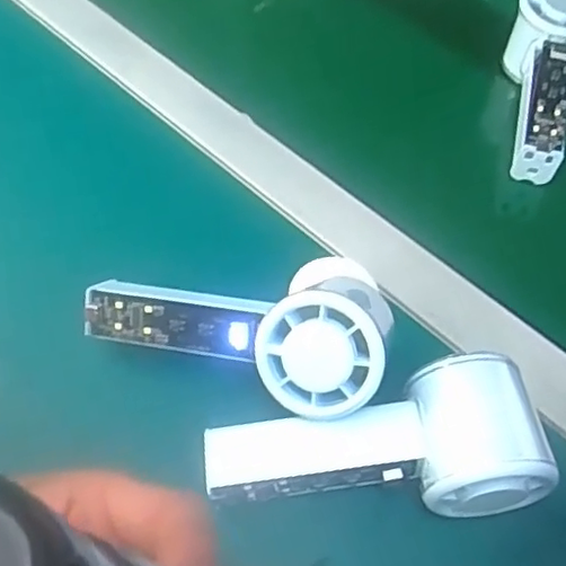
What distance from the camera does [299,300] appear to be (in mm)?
306

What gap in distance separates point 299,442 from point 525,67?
0.327 metres

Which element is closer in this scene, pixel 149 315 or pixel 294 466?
pixel 294 466

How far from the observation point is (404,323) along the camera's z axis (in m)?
0.385

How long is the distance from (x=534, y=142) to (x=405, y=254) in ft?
0.362

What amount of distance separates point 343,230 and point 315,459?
0.165 m

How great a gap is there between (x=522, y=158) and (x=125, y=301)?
0.262 metres

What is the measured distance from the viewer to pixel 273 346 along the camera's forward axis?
0.313m

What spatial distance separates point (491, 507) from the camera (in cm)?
31.5

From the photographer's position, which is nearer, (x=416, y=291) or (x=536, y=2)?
(x=416, y=291)

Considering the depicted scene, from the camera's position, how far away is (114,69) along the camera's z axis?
0.497 meters

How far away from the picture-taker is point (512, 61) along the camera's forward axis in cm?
49.8

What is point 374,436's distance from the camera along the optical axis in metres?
0.311

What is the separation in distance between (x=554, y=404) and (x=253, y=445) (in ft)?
0.533

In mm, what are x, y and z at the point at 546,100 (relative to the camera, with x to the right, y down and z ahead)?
(169, -117, 440)

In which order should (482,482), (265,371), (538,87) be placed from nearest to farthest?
(482,482) < (265,371) < (538,87)

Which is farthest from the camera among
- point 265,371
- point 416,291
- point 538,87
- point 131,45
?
point 131,45

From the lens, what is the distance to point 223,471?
311mm

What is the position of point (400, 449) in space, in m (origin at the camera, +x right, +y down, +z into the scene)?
(0.052, 0.073, 0.307)

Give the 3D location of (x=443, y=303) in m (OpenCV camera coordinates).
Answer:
(0.092, 0.012, 0.395)

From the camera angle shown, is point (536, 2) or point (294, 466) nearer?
point (294, 466)

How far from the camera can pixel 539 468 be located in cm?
28.4

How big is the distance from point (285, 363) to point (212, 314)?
48mm
